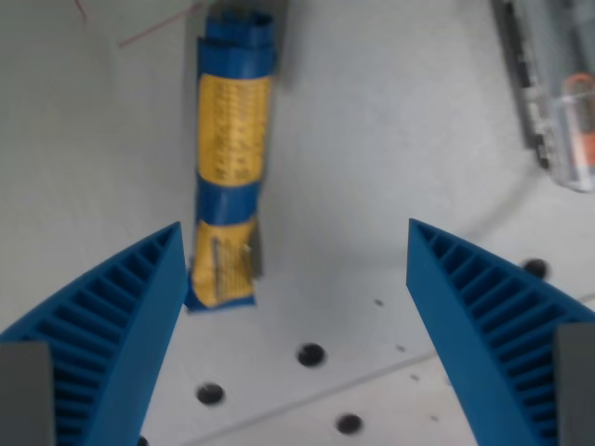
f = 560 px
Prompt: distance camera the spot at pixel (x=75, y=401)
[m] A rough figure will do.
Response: It's 0.10 m away.

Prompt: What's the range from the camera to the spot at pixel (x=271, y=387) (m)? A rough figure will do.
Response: Somewhere near 0.36 m.

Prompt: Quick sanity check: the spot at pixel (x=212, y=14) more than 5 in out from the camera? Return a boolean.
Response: true

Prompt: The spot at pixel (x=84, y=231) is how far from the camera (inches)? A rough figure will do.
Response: It's 12 in away.

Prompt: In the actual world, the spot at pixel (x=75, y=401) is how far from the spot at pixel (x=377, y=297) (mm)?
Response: roughly 256 mm

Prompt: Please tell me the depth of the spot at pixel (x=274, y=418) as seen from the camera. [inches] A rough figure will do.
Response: It's roughly 15 in from the lens.

